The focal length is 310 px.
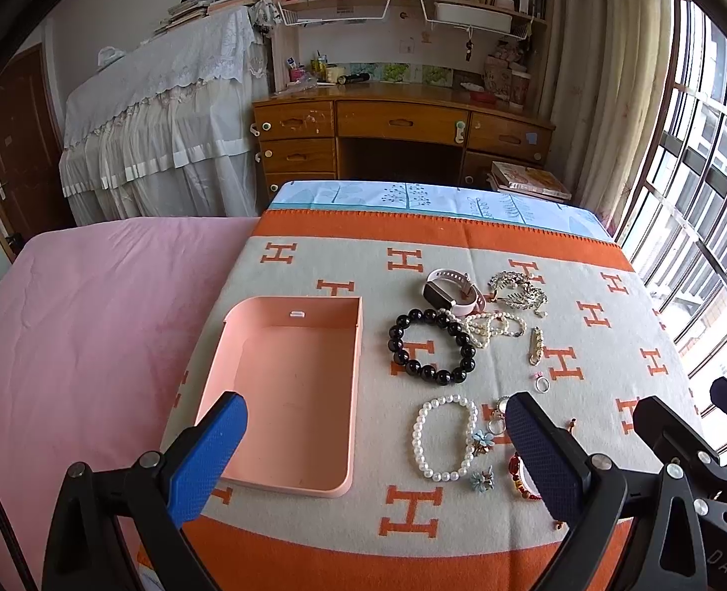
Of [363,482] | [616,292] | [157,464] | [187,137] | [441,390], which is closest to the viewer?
[157,464]

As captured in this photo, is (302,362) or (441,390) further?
(302,362)

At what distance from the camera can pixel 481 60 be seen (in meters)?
1.108

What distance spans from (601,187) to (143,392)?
1163 millimetres

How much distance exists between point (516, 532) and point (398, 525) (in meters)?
0.101

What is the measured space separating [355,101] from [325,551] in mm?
1206

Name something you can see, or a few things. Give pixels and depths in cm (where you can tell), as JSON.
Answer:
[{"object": "pink bed", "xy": [85, 319]}, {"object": "pink watch", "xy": [451, 292]}, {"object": "black bead bracelet", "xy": [431, 347]}, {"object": "white pearl bracelet", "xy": [444, 436]}, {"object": "gold brooch", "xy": [519, 292], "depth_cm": 35.7}, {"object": "wooden desk", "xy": [400, 129], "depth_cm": 102.3}]

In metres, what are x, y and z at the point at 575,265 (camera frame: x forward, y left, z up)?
(0.396, -0.330, 0.051)

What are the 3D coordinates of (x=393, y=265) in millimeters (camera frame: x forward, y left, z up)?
(394, -39, 39)

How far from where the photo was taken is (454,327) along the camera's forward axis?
1.017ft

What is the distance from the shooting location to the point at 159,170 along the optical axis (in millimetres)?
1106

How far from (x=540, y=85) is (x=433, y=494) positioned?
4.854 feet

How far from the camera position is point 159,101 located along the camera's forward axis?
3.103ft

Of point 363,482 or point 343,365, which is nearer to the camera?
point 363,482

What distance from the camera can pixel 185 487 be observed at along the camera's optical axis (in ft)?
0.198

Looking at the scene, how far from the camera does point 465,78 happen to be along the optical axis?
1.208m

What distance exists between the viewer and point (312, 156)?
1.154 metres

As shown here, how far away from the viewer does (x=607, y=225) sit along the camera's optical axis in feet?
2.152
